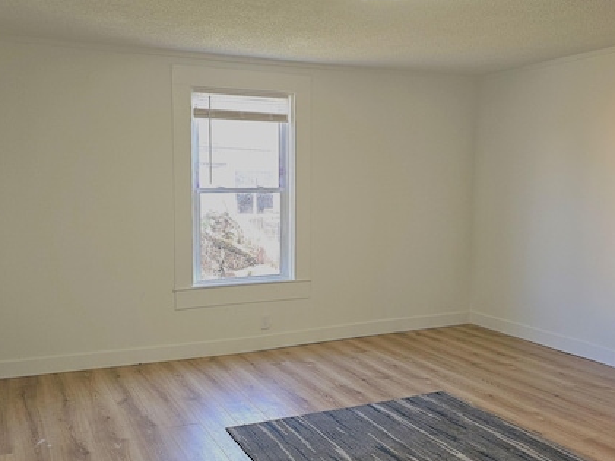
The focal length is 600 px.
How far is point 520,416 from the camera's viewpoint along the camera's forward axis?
11.4ft

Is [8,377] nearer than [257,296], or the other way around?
[8,377]

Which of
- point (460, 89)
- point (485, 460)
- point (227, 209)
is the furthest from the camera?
point (460, 89)

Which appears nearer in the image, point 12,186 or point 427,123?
point 12,186

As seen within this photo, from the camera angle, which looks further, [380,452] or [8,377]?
[8,377]

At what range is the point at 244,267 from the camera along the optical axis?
4843mm

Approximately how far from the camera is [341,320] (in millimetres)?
5176

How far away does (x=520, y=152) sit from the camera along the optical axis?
521 cm

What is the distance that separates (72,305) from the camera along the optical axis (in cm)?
415

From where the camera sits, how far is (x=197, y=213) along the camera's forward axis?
181 inches

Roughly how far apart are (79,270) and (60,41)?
157 centimetres

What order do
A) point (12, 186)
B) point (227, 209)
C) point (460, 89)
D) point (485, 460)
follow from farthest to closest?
point (460, 89)
point (227, 209)
point (12, 186)
point (485, 460)

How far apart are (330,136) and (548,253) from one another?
2027 mm

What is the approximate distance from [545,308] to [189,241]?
9.72 feet

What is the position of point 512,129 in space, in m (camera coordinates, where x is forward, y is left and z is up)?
(5.29, -1.78, 0.88)

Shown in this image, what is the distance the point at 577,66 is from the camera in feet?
15.2

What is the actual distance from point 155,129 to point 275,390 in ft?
6.73

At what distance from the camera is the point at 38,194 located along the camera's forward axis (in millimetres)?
4007

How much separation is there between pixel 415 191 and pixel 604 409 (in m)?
2.45

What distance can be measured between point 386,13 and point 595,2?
1089mm

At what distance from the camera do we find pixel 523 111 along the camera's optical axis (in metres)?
5.15

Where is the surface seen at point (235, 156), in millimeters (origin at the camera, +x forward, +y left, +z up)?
(4717, 569, 585)

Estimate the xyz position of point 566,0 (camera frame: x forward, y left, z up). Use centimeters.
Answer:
(320, -135, 120)
